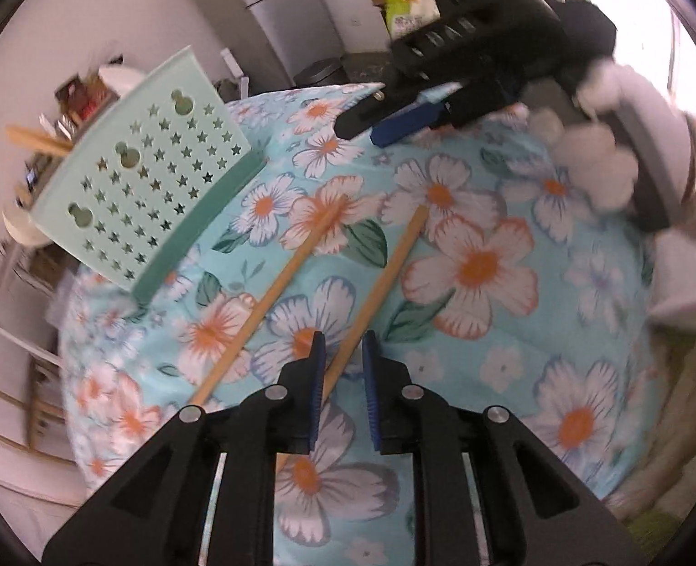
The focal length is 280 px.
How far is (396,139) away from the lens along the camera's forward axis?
0.616 feet

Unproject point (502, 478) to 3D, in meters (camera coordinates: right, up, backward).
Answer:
(0.037, -0.047, -0.047)

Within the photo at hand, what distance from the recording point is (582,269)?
104 mm

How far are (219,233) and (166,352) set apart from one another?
10.5cm

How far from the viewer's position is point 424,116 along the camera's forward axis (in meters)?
0.17

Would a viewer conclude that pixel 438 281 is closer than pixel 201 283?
Yes

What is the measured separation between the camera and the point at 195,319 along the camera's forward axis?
0.565 ft

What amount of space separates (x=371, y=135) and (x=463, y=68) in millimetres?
107

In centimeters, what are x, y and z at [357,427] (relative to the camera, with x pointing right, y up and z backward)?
(0.4, -6.3, -11.0)

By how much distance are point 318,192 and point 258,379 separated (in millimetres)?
132

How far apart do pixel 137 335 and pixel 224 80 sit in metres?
2.20

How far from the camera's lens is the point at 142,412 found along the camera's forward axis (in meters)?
0.15

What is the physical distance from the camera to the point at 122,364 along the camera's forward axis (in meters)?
0.17

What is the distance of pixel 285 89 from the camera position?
5.345 feet

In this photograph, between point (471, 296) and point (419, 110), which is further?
point (419, 110)

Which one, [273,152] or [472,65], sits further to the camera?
[273,152]

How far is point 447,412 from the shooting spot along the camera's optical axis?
7.1 cm

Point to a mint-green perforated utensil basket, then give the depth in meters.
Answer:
(150,173), 0.173 meters
